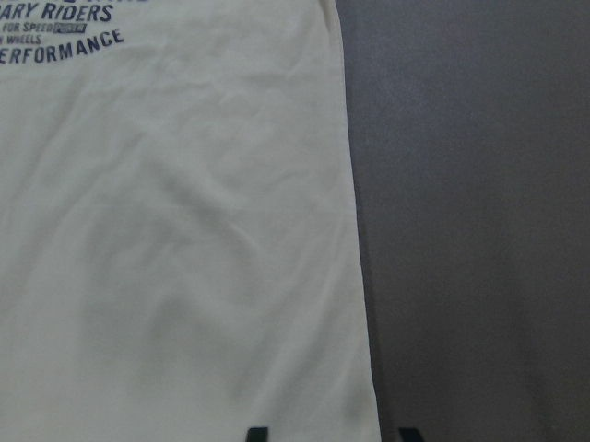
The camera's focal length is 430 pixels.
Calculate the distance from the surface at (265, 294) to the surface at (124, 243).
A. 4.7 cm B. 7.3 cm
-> B
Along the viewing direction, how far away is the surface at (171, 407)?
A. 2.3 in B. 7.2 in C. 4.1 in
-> B
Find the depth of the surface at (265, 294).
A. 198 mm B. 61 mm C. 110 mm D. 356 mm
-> A
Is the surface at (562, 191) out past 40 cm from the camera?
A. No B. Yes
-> A
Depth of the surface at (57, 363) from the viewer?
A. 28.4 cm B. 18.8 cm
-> B
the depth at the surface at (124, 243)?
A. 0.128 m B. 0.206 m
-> B
